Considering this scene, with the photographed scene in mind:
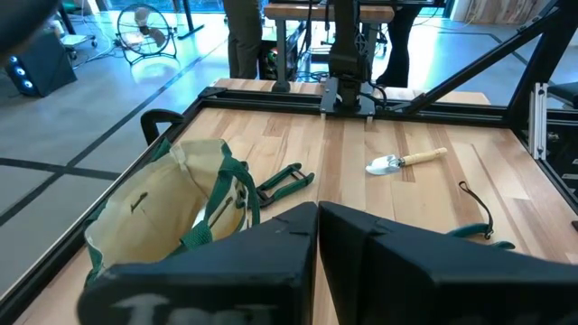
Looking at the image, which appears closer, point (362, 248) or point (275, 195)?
point (362, 248)

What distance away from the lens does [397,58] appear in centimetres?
202.4

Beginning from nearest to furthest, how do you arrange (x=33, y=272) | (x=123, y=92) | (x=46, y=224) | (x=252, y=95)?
(x=33, y=272), (x=252, y=95), (x=46, y=224), (x=123, y=92)

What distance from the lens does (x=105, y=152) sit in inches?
79.45

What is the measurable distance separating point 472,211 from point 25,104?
3.470m

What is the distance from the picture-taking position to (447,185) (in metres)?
0.504

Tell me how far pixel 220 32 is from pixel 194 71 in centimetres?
147.7

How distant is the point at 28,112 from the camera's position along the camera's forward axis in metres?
2.488

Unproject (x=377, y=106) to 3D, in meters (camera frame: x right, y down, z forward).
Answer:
(0.205, -0.140, 0.689)

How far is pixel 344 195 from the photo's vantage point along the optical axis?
0.491 metres

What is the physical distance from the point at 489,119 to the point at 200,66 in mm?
3159

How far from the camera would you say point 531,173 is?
522 millimetres

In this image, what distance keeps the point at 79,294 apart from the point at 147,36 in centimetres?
392.3

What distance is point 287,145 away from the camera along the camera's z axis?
60.9 centimetres

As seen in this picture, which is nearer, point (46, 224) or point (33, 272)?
point (33, 272)

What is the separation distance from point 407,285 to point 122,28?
4.415 m

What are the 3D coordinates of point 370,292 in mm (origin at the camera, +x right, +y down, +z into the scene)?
(18, 28, 65)

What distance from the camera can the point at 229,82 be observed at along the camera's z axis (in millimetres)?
868

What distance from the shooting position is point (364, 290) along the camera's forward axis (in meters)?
0.068

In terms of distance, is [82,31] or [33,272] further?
[82,31]

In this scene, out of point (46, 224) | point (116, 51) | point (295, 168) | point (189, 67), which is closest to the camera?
point (295, 168)

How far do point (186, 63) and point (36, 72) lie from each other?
4.471ft

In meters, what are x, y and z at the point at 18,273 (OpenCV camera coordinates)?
(-1.224, 0.485, 1.304)
